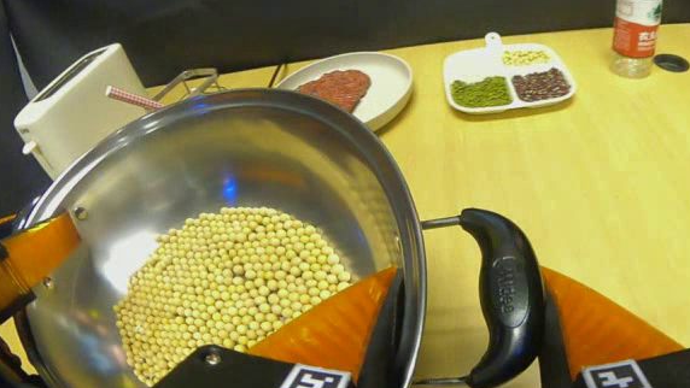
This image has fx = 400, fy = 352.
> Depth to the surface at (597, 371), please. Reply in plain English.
From the viewpoint of this photo, the surface at (597, 371) is 0.064 meters away.
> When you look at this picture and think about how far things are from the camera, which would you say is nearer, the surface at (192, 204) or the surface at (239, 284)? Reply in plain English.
Comparing the surface at (192, 204) and the surface at (239, 284), the smaller distance from the camera belongs to the surface at (239, 284).
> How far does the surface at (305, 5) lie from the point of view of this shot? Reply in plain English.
The surface at (305, 5) lies at roughly 0.574 meters from the camera.
